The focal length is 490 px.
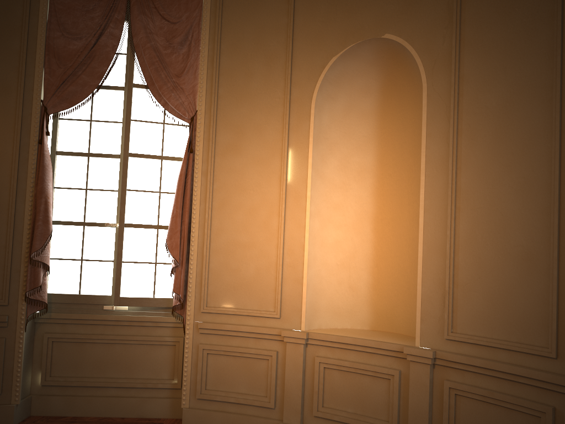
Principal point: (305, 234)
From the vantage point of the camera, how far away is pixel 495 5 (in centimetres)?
310

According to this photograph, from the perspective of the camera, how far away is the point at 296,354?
3791 mm

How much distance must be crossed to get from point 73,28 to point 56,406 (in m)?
3.25

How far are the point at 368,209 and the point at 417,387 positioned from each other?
1509 millimetres

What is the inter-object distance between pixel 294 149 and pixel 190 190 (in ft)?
3.17

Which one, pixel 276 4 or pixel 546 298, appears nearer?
pixel 546 298

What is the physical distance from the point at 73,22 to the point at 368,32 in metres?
2.53

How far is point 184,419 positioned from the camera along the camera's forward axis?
4.04 meters

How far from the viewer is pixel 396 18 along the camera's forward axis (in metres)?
3.60

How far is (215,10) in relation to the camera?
4241mm

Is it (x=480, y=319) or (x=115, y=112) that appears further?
(x=115, y=112)

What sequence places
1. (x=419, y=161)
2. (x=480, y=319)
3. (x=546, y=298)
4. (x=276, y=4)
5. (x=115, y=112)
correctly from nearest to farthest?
(x=546, y=298) → (x=480, y=319) → (x=419, y=161) → (x=276, y=4) → (x=115, y=112)

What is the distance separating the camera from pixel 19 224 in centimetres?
404

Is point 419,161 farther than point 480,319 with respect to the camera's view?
Yes

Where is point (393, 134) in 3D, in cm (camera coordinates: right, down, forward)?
(73, -83, 405)

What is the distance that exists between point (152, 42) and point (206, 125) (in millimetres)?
902

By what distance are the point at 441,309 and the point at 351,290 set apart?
0.99 metres

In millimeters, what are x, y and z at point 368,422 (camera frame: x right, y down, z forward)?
(456, 1344, 3500)

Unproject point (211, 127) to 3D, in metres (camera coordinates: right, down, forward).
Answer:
(-0.80, -0.91, 4.16)

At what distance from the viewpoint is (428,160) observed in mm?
3369

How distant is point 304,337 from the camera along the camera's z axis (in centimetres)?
374

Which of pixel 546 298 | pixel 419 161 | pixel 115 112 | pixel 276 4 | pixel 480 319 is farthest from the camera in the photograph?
pixel 115 112

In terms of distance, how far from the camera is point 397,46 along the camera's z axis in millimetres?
3699
